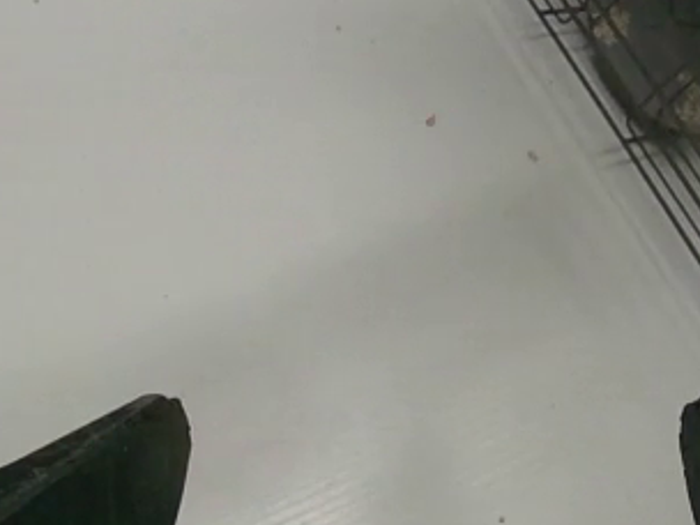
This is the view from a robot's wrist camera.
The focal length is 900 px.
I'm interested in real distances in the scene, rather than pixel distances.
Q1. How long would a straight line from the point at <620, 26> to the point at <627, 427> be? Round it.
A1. Roughly 28 cm.

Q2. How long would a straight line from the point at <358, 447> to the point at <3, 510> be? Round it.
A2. Roughly 33 cm.

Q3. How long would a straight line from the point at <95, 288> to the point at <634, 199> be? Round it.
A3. Roughly 33 cm.

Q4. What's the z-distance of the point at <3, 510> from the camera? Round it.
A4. Roughly 10 cm.

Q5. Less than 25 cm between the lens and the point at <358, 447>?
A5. No.

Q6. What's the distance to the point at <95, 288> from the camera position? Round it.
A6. Roughly 42 cm.

